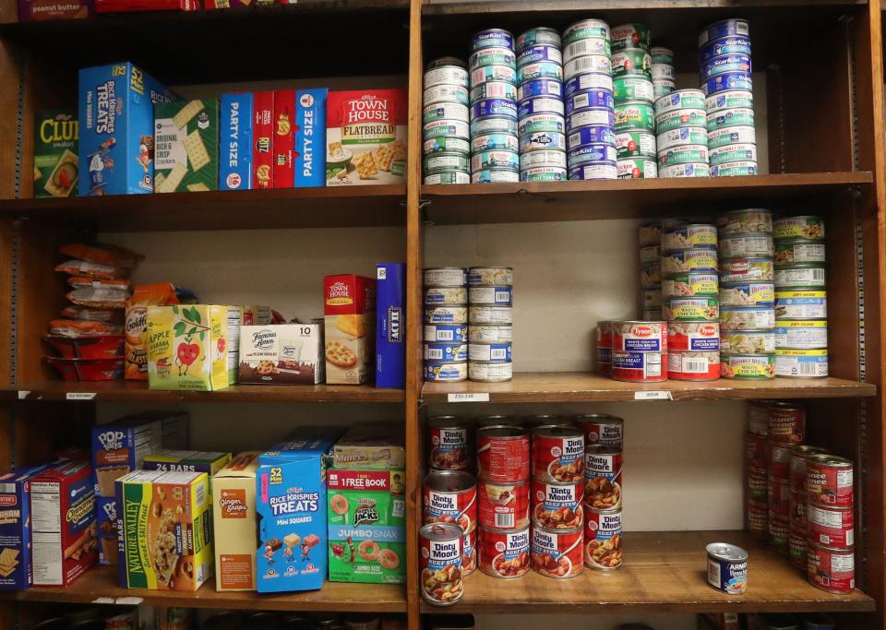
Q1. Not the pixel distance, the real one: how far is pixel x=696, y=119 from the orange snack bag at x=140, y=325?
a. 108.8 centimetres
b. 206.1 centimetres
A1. a.

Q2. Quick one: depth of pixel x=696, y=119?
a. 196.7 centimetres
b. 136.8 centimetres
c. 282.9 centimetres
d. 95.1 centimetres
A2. d.

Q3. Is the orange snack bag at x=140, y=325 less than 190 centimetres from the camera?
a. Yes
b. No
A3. a.

